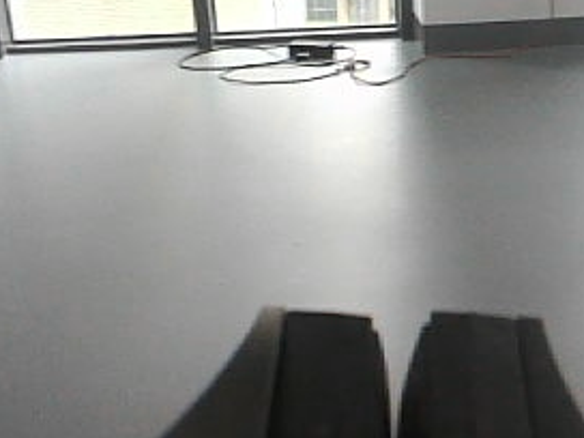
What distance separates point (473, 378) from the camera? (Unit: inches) ~4 in
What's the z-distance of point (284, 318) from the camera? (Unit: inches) ~5 in
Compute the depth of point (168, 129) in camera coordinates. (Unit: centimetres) ~313 cm
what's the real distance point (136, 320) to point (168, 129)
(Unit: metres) ~1.16 m
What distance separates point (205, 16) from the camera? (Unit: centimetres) ~400 cm
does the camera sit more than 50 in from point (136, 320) yes
